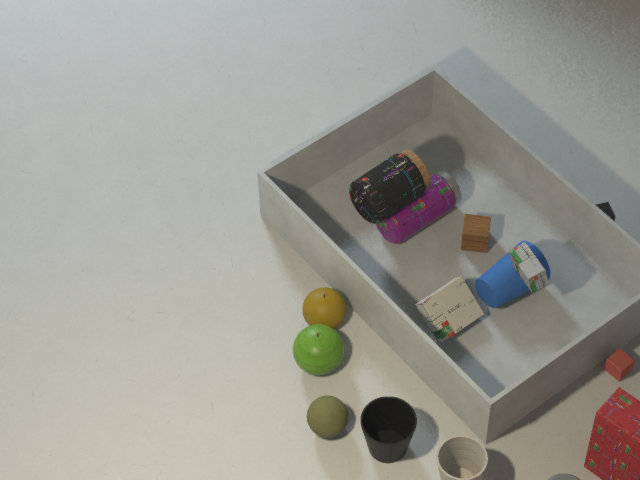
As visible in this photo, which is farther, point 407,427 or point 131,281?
point 131,281

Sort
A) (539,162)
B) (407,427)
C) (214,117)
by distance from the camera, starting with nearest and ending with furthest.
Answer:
(407,427) → (539,162) → (214,117)

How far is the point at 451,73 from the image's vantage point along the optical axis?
307.3 centimetres

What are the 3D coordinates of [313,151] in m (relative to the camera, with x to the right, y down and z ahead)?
(-0.011, -0.155, 2.832)

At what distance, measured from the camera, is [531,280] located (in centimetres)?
262.5

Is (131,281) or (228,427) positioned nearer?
(228,427)

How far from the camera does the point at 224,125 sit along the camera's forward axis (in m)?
3.001

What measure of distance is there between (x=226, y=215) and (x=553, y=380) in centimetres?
66.7

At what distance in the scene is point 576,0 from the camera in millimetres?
3189

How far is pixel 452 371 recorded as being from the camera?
2.534m

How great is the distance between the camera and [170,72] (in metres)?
3.087

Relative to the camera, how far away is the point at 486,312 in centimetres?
272.9

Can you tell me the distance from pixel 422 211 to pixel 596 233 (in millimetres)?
299

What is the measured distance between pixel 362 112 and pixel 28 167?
621 millimetres

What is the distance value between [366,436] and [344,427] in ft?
0.225

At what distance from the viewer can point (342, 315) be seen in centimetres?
268.1

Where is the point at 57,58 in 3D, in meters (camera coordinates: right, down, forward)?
(-0.506, -0.350, 3.114)

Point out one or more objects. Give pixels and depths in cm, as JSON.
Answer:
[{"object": "cube", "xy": [619, 364], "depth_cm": 262.6}]
